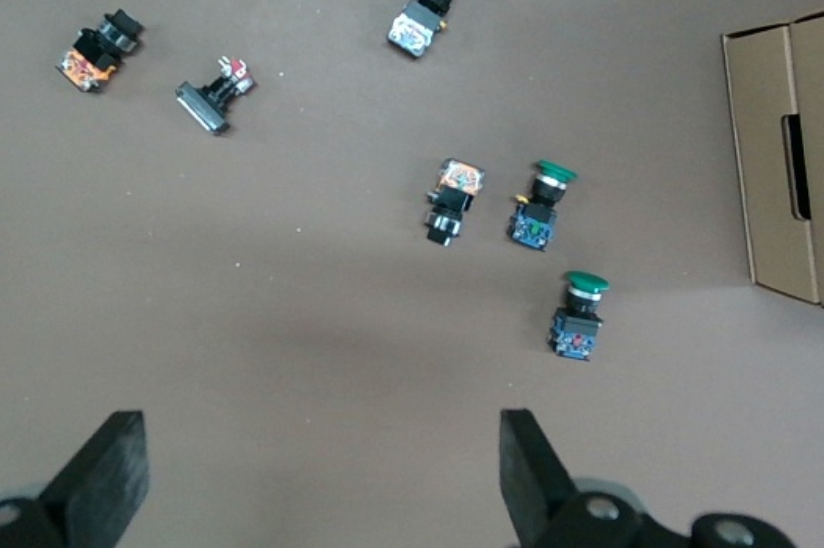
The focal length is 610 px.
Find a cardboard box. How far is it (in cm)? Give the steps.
Position in the image: (795, 69)
Endpoints: (791, 22), (791, 295)
Span in pixels = 295 - 22 = 273 px
Actual span ≈ 23.2 cm
Distance from the camera = focal length × actual span / span in pixels = 610 × 23.2 / 273 = 51.8 cm
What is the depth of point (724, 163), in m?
0.57
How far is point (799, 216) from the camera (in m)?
0.50
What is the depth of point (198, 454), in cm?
60.3
